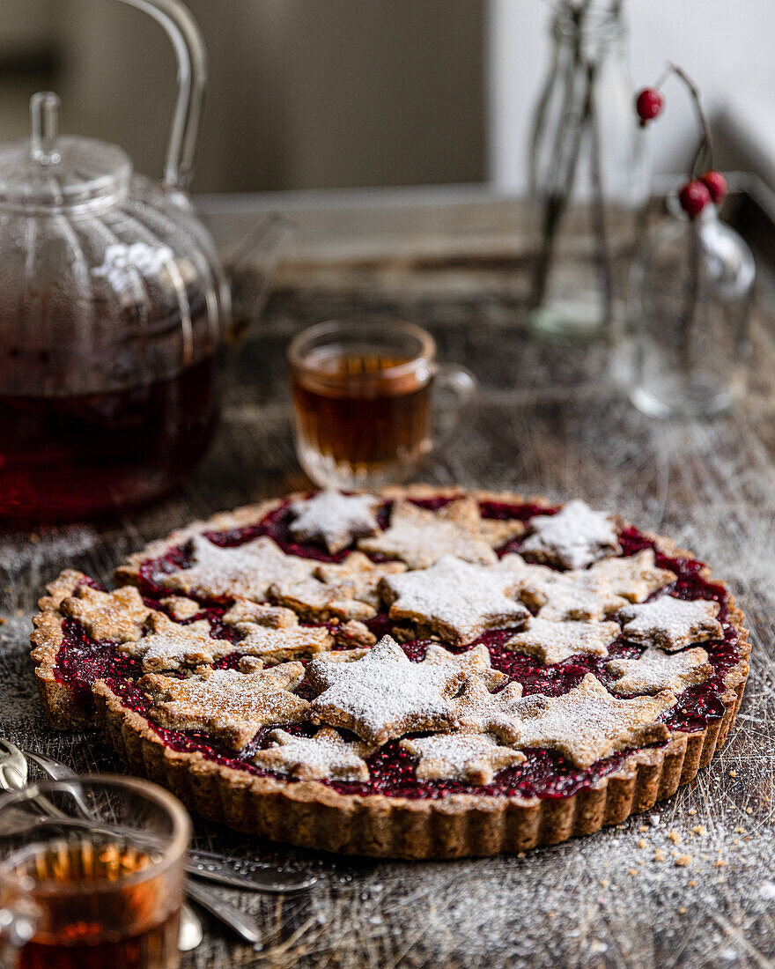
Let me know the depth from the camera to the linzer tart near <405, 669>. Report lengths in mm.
668 mm.
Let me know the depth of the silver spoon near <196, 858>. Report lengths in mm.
621 mm.
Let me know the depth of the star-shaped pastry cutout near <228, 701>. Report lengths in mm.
656 mm.
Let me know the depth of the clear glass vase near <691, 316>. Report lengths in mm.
904 mm.
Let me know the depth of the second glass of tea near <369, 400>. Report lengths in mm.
817 mm.
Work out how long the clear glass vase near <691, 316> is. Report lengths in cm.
10.3 cm.
